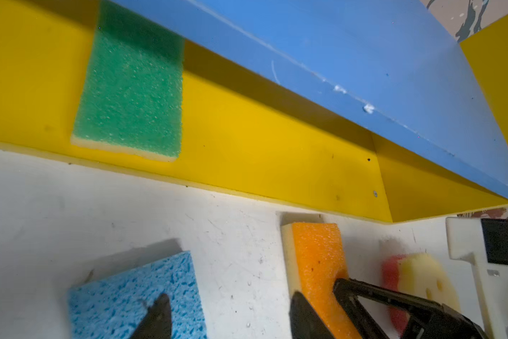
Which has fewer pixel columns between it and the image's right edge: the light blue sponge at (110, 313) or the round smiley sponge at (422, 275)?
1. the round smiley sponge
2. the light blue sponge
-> 1.
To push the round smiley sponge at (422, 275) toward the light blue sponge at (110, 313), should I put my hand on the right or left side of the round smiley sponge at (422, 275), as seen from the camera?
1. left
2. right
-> 2.
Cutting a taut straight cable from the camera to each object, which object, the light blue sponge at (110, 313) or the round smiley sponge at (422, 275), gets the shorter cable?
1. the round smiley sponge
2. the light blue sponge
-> 2.
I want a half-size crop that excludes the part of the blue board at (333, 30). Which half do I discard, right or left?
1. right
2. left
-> 1.
